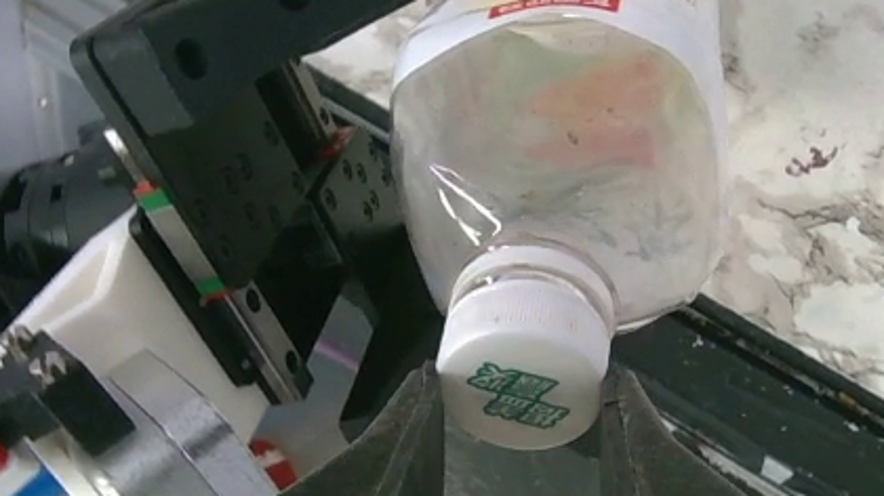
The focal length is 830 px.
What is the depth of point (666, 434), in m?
0.108
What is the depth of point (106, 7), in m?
0.609
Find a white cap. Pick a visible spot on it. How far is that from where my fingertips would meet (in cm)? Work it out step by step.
Where the fingertips would meet: at (533, 387), depth ≈ 14.9 cm
White cap: at (525, 352), depth ≈ 13.8 cm
Ahead = object depth - fingertip depth = 13.8 - 14.9 = -1.1 cm
Right of the fingertips ≈ -0.1 cm
Down from the fingertips ≈ -0.7 cm
Total distance = sqrt(ahead^2 + right^2 + down^2) = sqrt((-1.1)^2 + (-0.1)^2 + (-0.7)^2) = 1.3 cm
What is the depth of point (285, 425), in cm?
69.6
